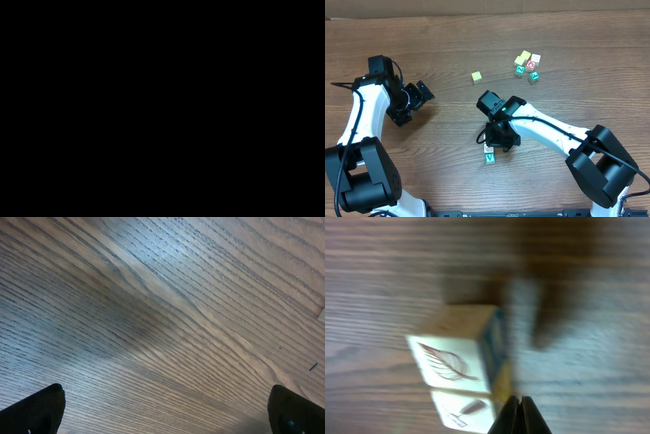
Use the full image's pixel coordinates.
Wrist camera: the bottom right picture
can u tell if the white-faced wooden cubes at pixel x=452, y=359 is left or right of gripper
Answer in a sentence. Relative to the end effector, the white-faced wooden cubes at pixel x=452, y=359 falls on the left.
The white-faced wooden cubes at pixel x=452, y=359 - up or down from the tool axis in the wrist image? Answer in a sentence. Seen from the hand camera, aiming at the white-faced wooden cubes at pixel x=452, y=359 calls for a shift up.
